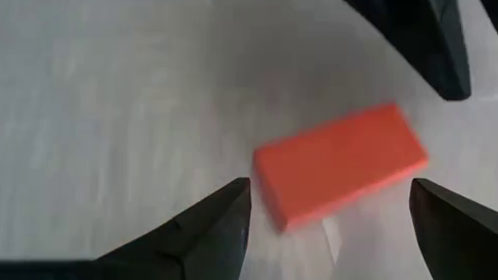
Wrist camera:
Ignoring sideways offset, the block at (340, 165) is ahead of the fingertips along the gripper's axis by 2cm.
